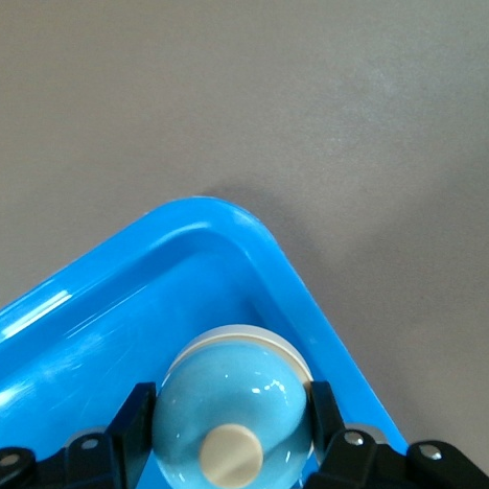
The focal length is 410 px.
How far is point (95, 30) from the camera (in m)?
0.196
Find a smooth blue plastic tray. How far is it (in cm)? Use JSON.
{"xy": [45, 371], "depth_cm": 19.7}
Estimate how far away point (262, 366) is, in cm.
13.6
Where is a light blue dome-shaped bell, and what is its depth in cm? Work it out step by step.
Pixel: (231, 420)
Endpoints: (154, 416), (307, 416)
Size in the image = 307 - 154 = 153 px
True size: about 5.2 cm
Distance from the camera = focal length * true size / size in the image = 410 * 5.2 / 153 = 13.9 cm
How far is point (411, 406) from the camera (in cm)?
21.0
